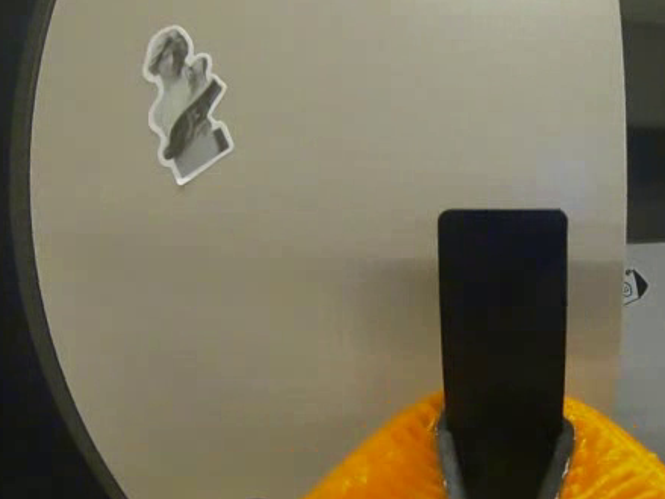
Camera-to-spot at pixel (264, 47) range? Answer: 0.155 m
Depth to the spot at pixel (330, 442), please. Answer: 0.173 m
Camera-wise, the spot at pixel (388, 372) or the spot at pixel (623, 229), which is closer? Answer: the spot at pixel (623, 229)
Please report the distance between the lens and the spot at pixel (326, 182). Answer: 0.155 m
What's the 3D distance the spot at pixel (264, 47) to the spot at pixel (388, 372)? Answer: 0.131 m
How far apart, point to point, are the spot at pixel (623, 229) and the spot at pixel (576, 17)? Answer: 0.079 m
